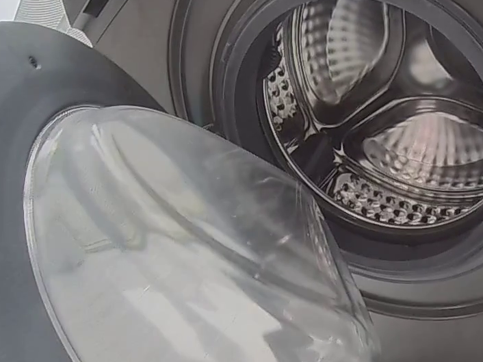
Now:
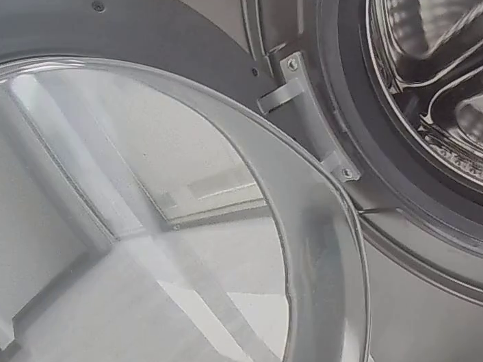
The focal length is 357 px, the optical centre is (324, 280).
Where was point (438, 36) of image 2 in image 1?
[342, 89]
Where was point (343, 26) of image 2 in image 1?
[241, 119]
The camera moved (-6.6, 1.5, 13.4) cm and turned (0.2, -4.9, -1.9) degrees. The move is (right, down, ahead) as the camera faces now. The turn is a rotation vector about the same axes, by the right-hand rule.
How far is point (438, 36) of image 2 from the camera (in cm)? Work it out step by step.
Same point in image 1: (342, 89)
Lens distortion: too large to triangulate
Estimated depth ~ 43.6 cm
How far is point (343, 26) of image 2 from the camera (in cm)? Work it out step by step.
Same point in image 1: (241, 119)
Lens distortion: too large to triangulate
Estimated depth ~ 23.0 cm
